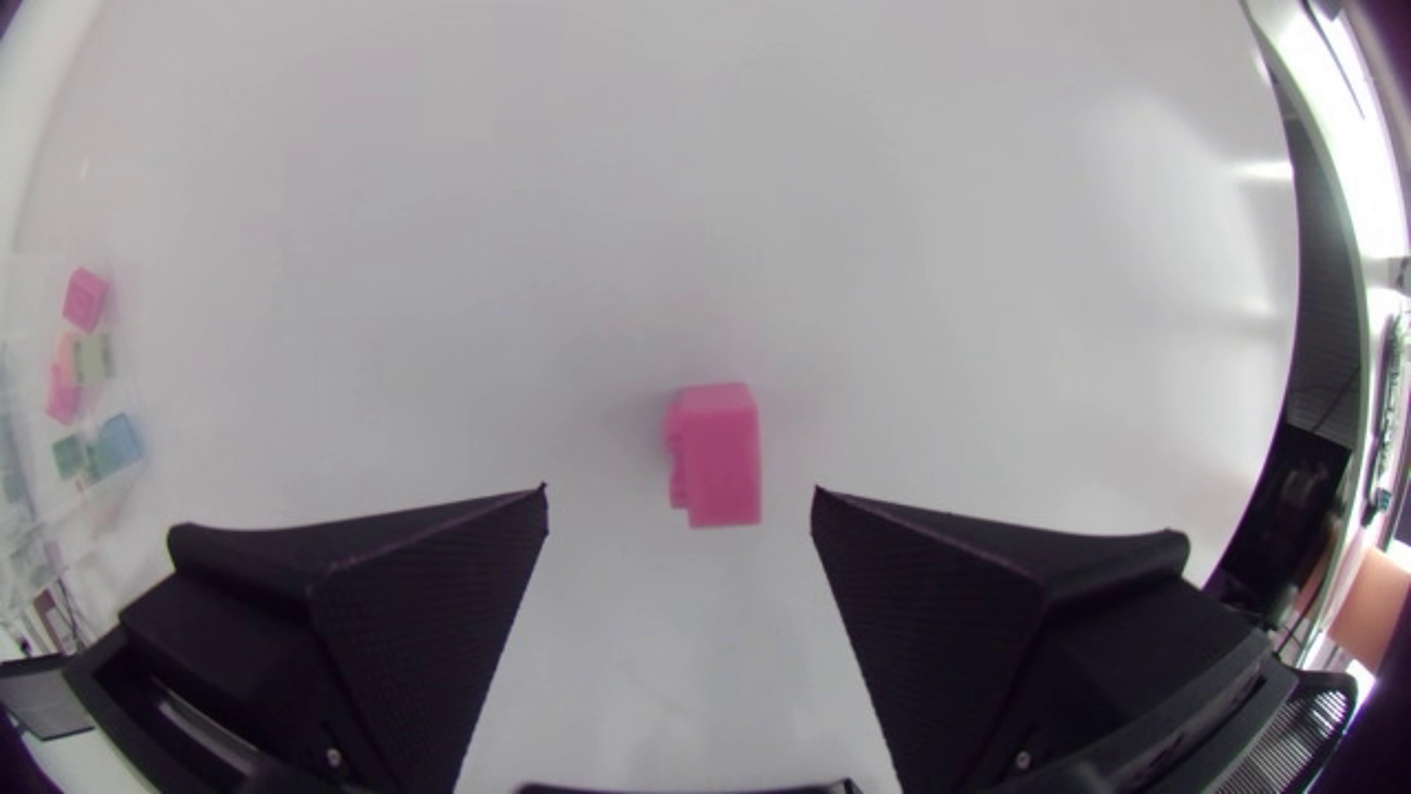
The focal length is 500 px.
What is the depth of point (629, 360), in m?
0.149
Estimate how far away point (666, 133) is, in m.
0.136
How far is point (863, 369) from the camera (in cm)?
14.8
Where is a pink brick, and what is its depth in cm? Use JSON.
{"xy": [713, 415], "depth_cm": 12.2}
